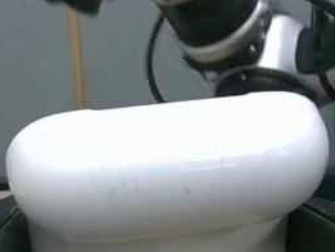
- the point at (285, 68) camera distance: 14.7 in
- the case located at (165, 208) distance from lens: 3.1 in
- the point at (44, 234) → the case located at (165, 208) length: 1.0 in
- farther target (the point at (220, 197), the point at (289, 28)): the point at (289, 28)
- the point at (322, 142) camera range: 3.4 in
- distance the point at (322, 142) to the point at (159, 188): 1.1 in
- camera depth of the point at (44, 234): 3.4 in
